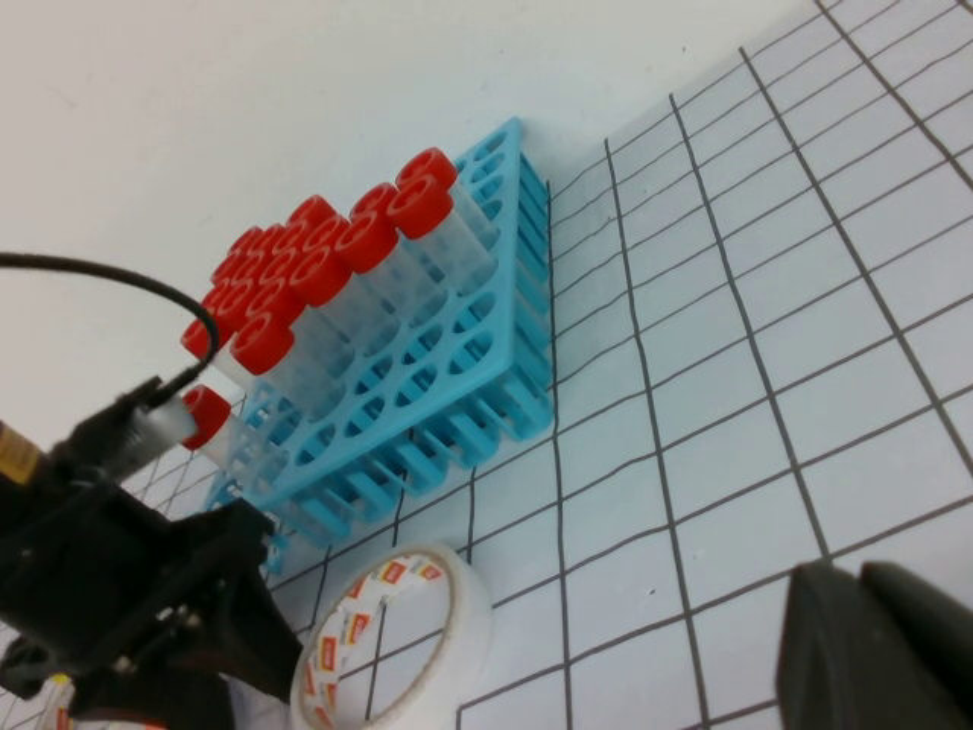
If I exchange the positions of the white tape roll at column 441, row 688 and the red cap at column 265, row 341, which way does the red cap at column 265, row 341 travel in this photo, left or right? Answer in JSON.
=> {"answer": "right"}
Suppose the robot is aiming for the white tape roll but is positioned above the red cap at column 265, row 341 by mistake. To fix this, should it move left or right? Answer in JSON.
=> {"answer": "right"}
